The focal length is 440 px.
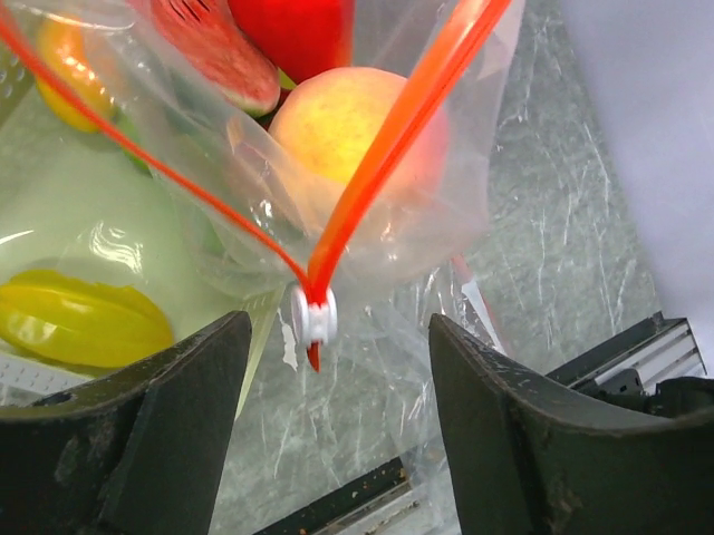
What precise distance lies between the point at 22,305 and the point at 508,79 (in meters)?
0.59

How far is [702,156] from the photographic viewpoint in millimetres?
625

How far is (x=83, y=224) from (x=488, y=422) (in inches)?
12.23

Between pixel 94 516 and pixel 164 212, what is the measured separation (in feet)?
0.95

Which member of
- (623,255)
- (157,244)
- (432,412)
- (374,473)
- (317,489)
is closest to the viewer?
(157,244)

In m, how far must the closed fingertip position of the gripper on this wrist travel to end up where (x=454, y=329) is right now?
0.04

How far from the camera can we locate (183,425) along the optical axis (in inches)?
3.73

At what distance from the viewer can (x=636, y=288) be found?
0.64 metres

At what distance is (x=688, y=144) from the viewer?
0.64m

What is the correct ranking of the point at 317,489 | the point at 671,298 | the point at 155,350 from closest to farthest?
the point at 155,350
the point at 317,489
the point at 671,298

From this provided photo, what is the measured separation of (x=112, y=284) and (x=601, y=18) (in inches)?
31.83

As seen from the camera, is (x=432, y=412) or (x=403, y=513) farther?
(x=432, y=412)

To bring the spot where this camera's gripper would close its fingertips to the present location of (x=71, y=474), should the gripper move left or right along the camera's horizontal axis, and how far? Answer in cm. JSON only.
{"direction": "left", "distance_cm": 4.0}

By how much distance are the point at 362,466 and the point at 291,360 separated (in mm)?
109

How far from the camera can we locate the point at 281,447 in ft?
1.11

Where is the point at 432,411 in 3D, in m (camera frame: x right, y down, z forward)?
(0.073, 0.135, 0.414)

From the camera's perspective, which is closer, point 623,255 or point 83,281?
point 83,281

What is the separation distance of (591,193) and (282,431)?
55.2 centimetres

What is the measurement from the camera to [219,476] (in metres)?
0.12

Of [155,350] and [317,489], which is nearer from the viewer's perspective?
[155,350]

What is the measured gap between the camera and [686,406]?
421 mm

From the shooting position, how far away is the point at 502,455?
0.243 ft

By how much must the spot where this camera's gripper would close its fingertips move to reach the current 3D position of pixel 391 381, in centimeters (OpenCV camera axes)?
(3.1, 8.3, 24.9)

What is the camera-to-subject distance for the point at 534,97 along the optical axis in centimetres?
61.3

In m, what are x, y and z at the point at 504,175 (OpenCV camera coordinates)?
(0.185, -0.118, 0.542)

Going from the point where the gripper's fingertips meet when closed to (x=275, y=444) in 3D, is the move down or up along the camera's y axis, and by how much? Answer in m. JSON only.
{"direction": "down", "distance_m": 0.116}

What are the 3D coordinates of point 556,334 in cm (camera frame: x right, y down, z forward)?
(24.3, 7.8, 52.7)
